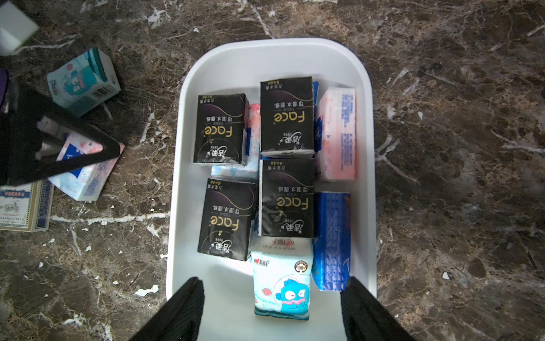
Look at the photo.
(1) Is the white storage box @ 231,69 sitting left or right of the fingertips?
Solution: The answer is left.
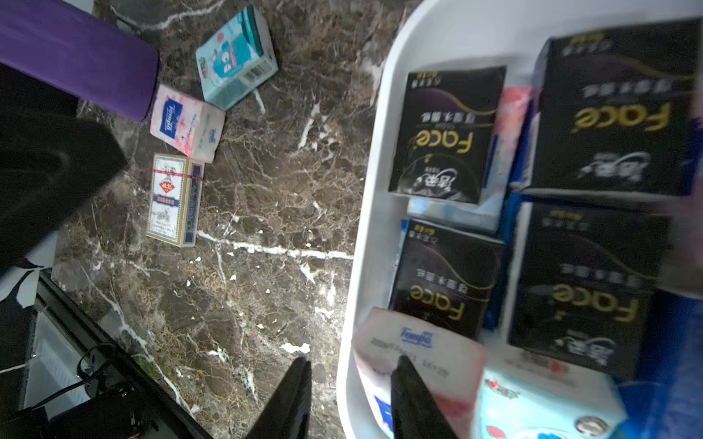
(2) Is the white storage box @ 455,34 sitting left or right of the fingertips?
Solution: The answer is right.
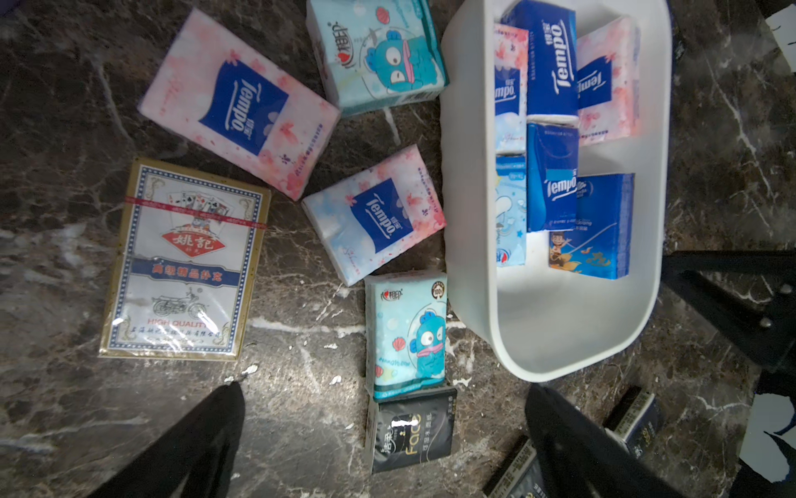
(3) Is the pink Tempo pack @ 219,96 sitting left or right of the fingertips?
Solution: The answer is left.
